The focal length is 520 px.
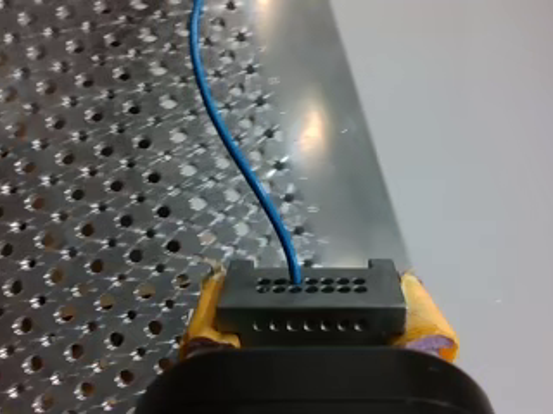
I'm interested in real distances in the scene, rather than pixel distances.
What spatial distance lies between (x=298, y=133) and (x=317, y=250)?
0.07m

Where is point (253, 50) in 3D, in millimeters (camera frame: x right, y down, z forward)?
(-14, -93, 313)

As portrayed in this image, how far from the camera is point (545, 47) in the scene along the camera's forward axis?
365 millimetres

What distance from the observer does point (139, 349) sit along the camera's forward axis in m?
0.28

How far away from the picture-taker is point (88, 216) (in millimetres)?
281

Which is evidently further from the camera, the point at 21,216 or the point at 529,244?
the point at 529,244

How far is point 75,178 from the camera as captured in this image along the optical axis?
283mm

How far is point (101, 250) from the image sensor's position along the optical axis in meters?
0.28

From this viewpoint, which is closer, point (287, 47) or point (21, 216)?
point (21, 216)

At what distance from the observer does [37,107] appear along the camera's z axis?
28.9 cm

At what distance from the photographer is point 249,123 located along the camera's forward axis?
30.8 centimetres

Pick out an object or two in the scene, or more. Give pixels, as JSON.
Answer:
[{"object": "black connector", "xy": [310, 299]}]

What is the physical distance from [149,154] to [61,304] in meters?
0.09

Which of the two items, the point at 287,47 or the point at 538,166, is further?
the point at 538,166

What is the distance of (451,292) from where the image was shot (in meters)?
0.32

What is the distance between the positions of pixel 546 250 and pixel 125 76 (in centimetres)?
28.7

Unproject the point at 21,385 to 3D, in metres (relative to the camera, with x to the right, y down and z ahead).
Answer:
(-0.126, 0.089, 0.263)

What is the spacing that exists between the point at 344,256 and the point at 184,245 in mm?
92
